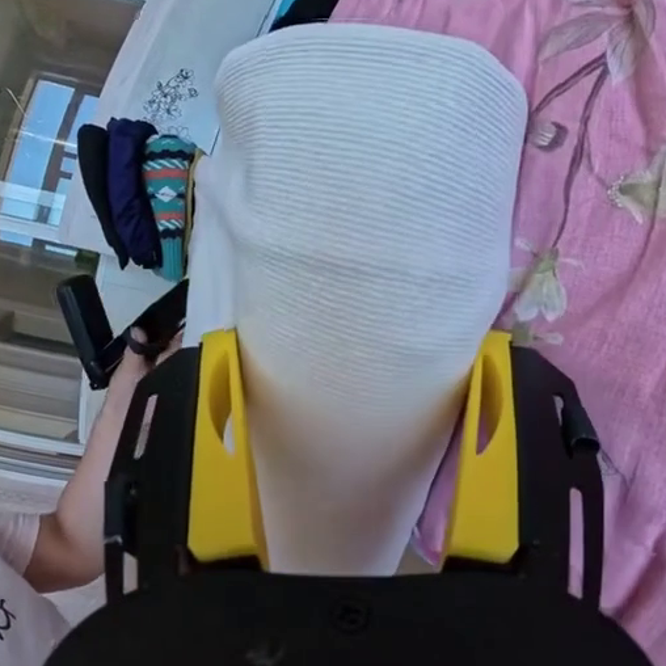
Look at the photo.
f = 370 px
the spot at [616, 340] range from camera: 4.1 in
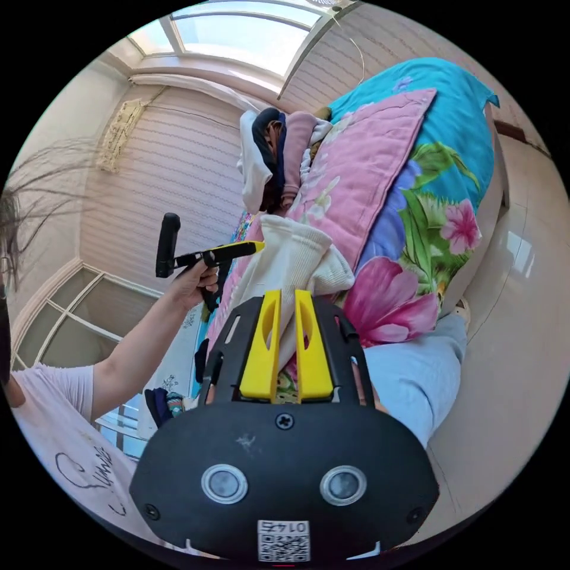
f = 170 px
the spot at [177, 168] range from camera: 59.3 in
